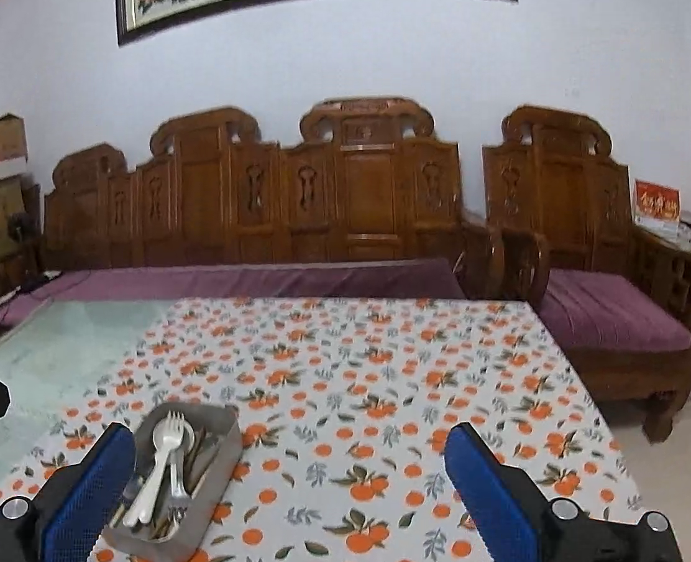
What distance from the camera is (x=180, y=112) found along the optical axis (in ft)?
4.914

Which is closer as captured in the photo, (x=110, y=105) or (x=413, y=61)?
(x=413, y=61)

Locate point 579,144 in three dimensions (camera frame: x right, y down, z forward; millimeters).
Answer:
(986, -583, 1306)

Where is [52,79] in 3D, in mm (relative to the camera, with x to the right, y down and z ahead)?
(-1562, -1212, 1460)

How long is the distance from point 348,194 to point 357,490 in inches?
48.34

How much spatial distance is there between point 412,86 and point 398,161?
0.327 metres

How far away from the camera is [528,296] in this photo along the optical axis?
92.7 cm

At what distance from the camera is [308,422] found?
19.40 inches

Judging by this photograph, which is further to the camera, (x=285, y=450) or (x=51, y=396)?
(x=51, y=396)

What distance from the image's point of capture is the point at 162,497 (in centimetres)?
34.8

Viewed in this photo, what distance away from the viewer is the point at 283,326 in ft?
2.494

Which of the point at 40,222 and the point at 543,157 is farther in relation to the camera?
the point at 40,222

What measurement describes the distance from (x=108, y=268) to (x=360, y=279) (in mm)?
1257

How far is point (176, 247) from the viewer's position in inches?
61.77

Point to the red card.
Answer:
(656, 201)

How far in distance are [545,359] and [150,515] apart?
0.653m

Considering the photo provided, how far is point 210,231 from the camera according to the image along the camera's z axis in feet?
5.068

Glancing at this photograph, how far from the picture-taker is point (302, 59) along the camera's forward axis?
1.382 meters
